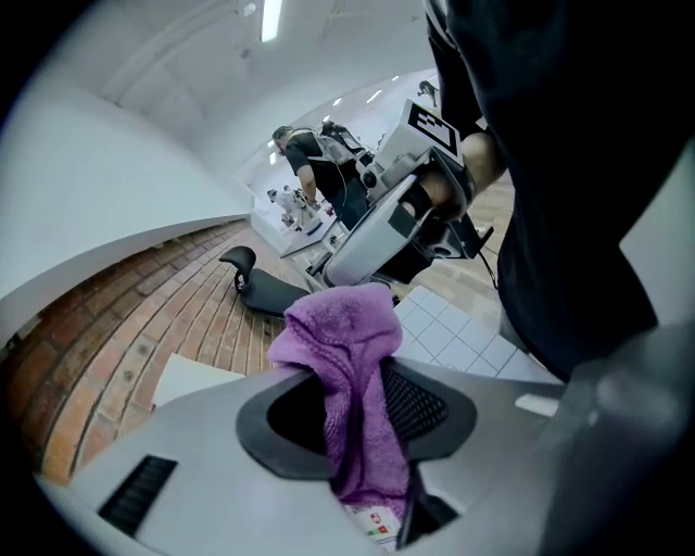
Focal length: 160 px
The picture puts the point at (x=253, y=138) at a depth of seventy-three inches.
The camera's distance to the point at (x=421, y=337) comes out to fourteen inches.
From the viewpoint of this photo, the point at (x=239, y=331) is twenty-four inches away.
